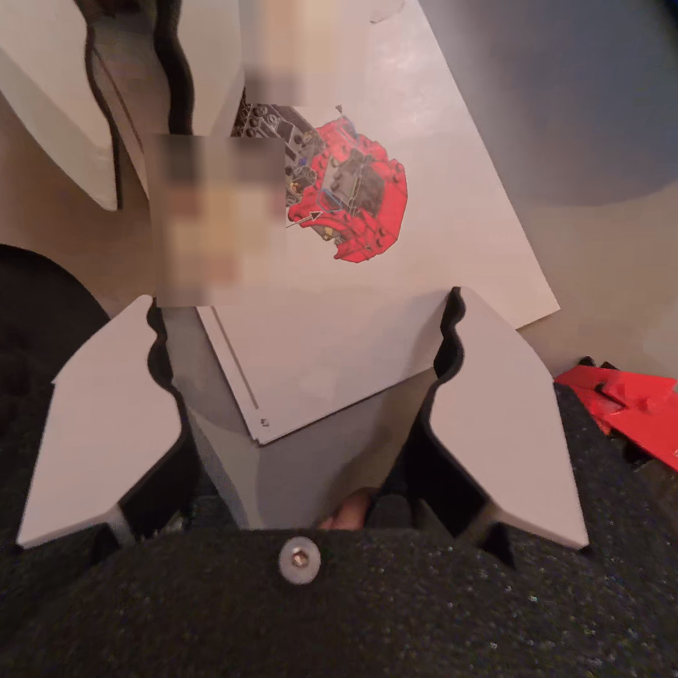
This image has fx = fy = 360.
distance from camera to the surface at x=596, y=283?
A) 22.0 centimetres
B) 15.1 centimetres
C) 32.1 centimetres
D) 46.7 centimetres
B
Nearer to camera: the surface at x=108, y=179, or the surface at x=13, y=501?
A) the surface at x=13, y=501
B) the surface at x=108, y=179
A
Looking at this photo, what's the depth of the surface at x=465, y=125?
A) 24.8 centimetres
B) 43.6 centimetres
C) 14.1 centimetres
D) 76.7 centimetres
C
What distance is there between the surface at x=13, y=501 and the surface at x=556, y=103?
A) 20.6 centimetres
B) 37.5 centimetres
A
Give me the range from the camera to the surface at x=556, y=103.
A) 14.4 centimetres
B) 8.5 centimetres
A
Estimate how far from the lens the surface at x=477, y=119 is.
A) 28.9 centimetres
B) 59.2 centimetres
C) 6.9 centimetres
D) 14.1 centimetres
D
